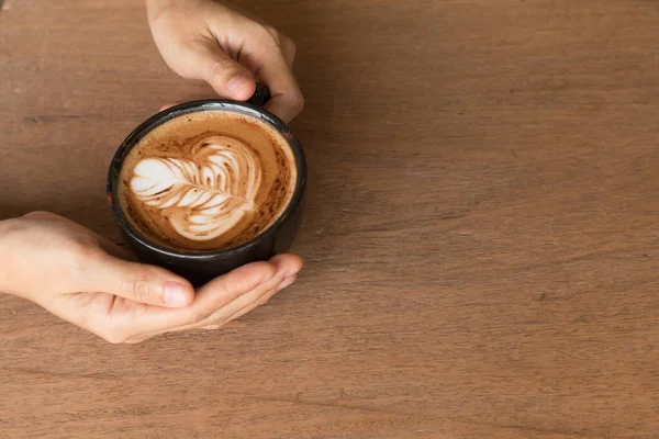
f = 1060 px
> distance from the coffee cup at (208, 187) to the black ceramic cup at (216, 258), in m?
0.073 m
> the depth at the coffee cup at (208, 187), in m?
0.614 m from the camera.
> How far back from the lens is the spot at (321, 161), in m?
Maybe 0.685 m.
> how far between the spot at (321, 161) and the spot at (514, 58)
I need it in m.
It comes to 0.163 m.
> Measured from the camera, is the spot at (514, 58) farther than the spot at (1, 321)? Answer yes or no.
Yes
